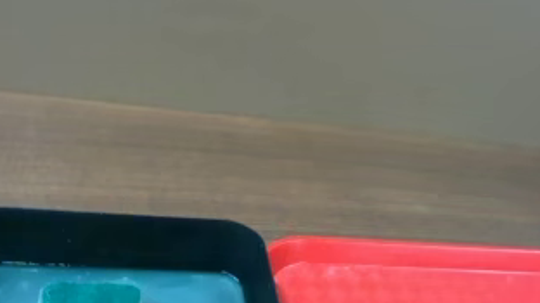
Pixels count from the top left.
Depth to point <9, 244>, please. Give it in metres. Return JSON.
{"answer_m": 0.346}

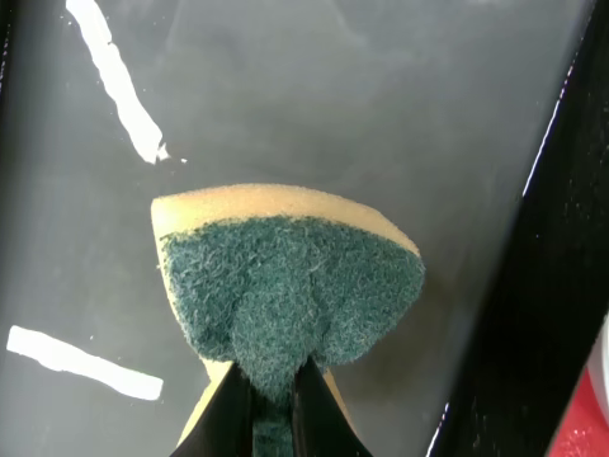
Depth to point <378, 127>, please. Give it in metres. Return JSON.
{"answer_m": 0.133}

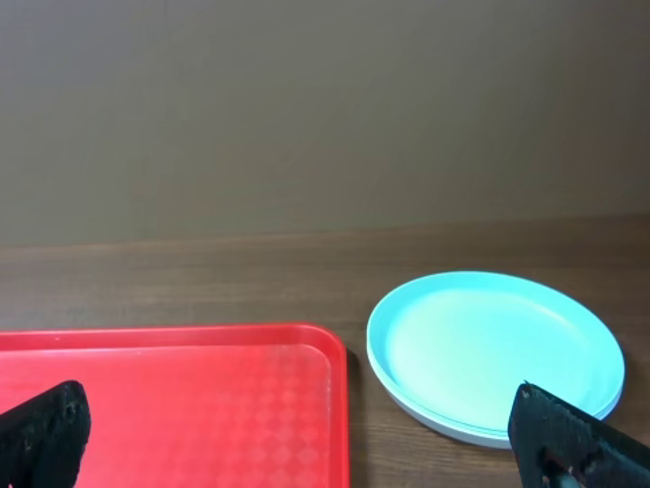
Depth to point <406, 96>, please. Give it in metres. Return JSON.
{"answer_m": 0.548}

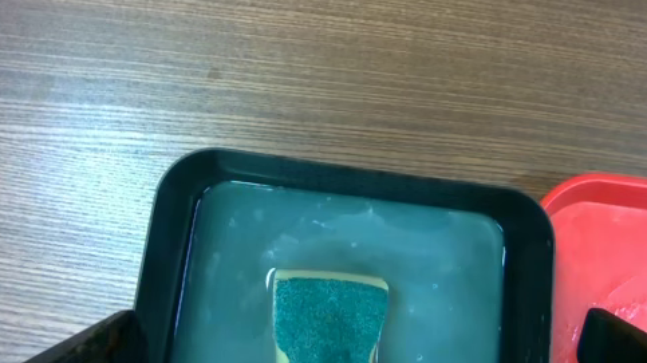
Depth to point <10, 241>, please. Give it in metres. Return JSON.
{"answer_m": 0.240}

